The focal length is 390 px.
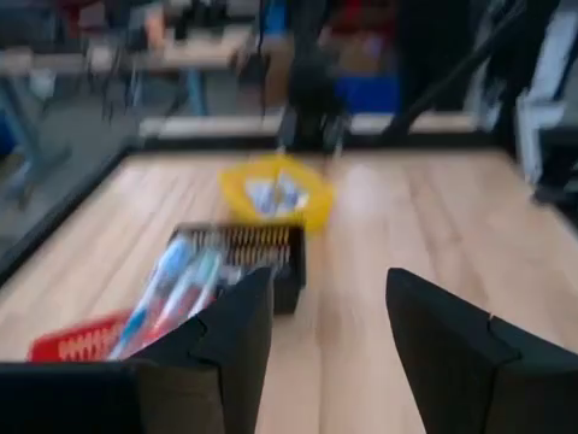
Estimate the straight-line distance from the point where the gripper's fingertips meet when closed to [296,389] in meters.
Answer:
0.26

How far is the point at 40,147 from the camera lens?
8.773 ft

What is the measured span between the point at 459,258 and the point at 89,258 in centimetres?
46.6

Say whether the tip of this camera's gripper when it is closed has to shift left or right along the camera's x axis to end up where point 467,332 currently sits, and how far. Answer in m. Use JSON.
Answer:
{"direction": "right", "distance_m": 0.019}

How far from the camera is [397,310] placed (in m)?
0.10

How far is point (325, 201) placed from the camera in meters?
0.51

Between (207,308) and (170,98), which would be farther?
(170,98)

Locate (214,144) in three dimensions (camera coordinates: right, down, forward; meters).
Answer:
(-0.144, -0.142, 0.764)

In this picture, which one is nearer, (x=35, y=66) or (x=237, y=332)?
(x=237, y=332)

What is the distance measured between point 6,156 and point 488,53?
319.1 centimetres

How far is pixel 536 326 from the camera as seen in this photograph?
1.242 ft

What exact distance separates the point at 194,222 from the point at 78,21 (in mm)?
2419

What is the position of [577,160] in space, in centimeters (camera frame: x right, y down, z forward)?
(52.9, -10.3, 69.9)

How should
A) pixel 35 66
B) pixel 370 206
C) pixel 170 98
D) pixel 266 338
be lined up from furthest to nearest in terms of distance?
pixel 170 98 → pixel 35 66 → pixel 370 206 → pixel 266 338

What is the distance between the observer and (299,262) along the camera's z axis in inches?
16.37

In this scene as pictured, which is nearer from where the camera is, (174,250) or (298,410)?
(298,410)

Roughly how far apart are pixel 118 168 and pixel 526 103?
2.386ft

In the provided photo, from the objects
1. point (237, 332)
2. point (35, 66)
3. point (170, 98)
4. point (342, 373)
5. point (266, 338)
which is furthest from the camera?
point (170, 98)

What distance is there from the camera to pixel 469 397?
66 millimetres

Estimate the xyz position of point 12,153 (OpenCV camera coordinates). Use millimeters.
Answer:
(-1981, -453, 2814)

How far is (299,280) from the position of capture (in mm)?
383

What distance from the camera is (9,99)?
2412 mm

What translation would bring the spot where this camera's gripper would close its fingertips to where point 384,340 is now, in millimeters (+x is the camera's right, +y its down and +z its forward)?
(81, 100, 266)

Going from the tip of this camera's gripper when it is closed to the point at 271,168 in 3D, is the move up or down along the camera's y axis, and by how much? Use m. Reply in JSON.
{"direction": "up", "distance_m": 0.095}

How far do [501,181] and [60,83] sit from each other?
4218mm

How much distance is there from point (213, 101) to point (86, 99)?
187.1cm

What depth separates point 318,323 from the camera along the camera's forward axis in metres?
0.40
